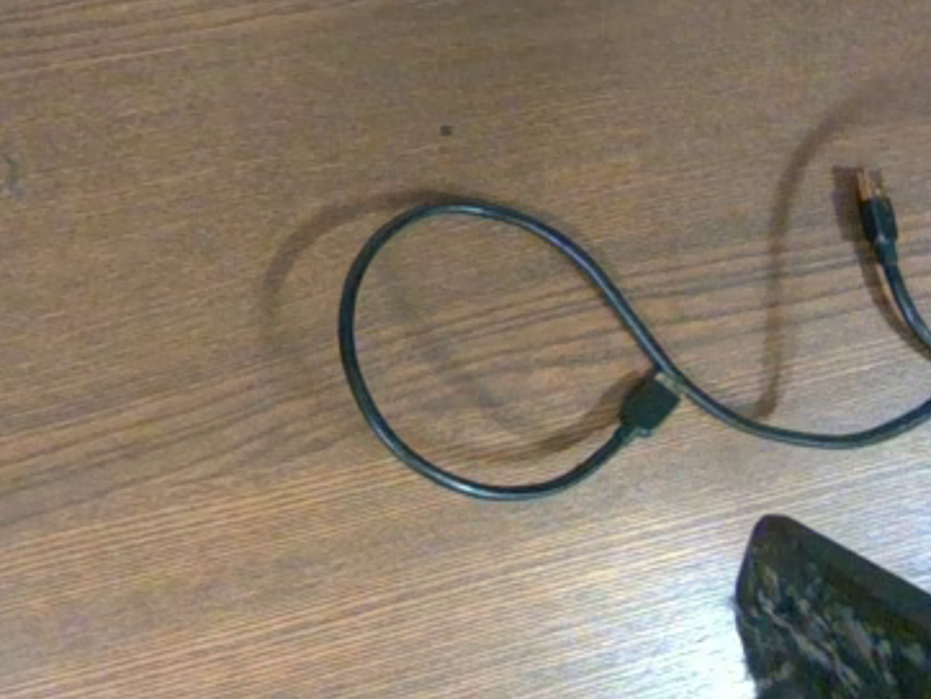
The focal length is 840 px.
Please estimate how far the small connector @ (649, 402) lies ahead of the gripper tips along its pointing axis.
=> 20.2 centimeters
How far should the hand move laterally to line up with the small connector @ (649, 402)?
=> 11.7 centimeters right
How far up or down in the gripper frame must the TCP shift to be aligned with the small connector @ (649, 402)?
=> 12.5 centimeters down
